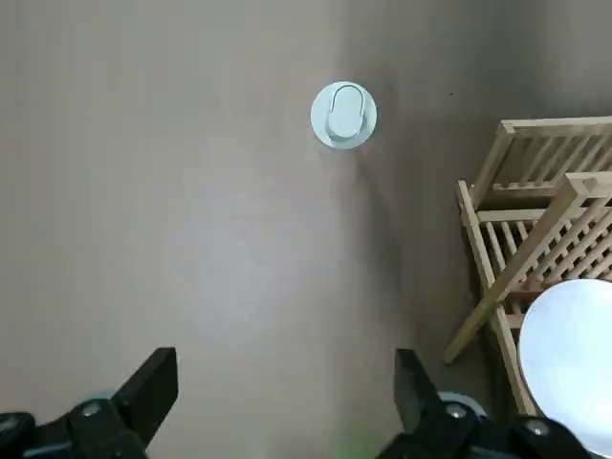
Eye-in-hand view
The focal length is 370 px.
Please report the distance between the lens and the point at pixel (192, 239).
Approximately 23.1 inches.
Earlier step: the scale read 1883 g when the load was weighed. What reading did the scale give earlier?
The scale read 1883 g.
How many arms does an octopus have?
An octopus has eight arms.
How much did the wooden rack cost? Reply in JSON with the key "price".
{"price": "can't tell from the photo"}
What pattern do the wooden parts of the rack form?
They form rows of evenly spaced narrow slats that look crisscrossed where they overlap.
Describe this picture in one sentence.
Black gripper fingers reach in from the bottom edge over a smooth greyish-brown surface, with a small round pale object near the top and a slatted wooden rack beside a white disc-shaped item on the right.
